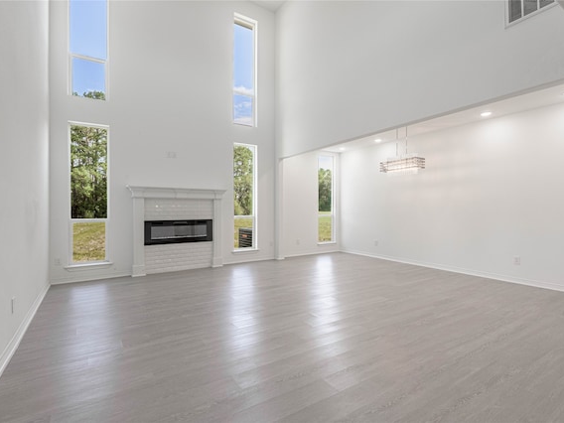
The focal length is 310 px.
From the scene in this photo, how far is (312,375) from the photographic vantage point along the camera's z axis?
2173 mm

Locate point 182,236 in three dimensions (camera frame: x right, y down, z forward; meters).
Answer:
(-1.99, 0.51, 6.22)

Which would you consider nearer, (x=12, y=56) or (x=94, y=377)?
(x=94, y=377)

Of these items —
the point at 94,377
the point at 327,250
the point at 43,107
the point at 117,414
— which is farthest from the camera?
the point at 327,250

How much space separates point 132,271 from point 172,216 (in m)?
1.22

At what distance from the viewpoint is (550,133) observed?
4.49 meters

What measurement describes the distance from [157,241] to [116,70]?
321cm

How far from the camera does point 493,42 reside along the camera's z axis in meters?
3.44

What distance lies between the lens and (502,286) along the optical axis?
4599 millimetres

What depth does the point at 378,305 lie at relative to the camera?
12.3 feet

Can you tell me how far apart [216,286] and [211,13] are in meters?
5.76

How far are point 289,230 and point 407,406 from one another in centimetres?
600

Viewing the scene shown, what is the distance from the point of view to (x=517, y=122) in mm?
4881

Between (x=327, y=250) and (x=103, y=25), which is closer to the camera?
(x=103, y=25)

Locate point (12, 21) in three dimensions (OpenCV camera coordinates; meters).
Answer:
(-2.33, -1.65, 2.74)

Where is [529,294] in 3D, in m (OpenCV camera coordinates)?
(3.43, 1.15, 4.17)

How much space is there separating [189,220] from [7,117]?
12.7 feet

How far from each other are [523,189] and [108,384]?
232 inches

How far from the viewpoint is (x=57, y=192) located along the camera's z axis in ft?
16.9

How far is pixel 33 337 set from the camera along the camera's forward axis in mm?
2946

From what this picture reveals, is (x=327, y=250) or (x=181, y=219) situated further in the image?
(x=327, y=250)

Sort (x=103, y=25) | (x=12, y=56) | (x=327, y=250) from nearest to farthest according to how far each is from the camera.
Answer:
(x=12, y=56)
(x=103, y=25)
(x=327, y=250)

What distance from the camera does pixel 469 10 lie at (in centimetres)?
366
